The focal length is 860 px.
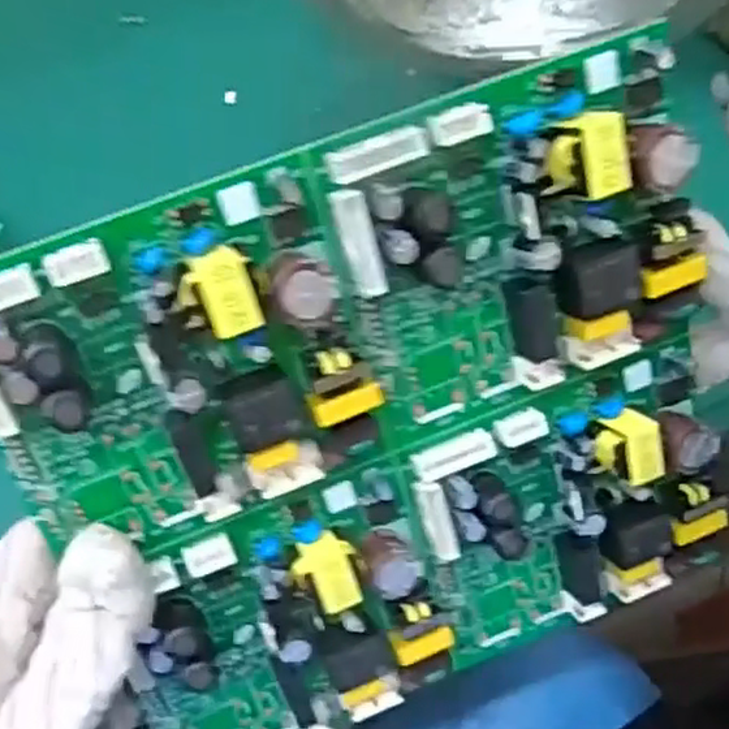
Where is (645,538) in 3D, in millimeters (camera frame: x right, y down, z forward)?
(87, 55, 264)

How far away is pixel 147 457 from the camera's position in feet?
0.752

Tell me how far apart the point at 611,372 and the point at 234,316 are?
11.7 cm

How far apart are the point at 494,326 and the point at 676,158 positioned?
6.0cm

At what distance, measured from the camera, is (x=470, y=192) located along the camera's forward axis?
238 millimetres

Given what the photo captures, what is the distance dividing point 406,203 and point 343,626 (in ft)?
0.392

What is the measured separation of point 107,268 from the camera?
0.212 m

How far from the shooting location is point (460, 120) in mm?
228

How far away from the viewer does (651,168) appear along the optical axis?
0.232 m

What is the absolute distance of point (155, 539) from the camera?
9.20 inches

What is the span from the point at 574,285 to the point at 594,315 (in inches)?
0.41

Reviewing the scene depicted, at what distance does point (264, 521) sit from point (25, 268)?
0.089m

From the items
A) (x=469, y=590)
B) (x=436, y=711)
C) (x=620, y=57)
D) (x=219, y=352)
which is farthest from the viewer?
(x=436, y=711)

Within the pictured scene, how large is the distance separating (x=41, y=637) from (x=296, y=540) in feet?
0.241

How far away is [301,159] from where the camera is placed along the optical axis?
22.4 cm

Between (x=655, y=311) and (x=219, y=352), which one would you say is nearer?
(x=219, y=352)

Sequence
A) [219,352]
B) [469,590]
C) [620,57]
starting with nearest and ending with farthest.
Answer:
1. [219,352]
2. [620,57]
3. [469,590]

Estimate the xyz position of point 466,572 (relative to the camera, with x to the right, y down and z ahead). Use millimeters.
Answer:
(33, 67, 267)

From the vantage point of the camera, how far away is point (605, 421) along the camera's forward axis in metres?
0.261

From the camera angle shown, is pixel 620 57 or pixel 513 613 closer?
pixel 620 57

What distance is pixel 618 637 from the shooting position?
0.942 metres

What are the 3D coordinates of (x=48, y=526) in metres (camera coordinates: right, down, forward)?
(-0.084, 0.044, 0.225)

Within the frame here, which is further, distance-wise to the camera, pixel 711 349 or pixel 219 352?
pixel 711 349
